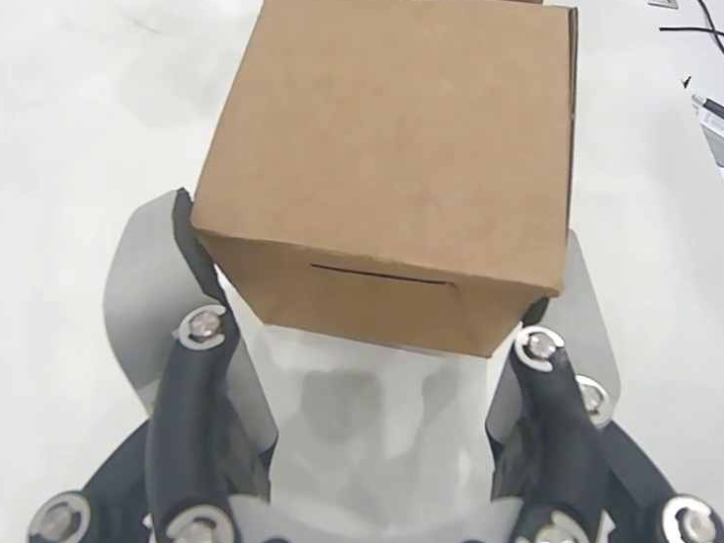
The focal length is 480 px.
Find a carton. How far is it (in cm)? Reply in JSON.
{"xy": [397, 135], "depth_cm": 10.9}
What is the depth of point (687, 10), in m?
1.35
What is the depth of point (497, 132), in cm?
10.8
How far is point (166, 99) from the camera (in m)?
0.21
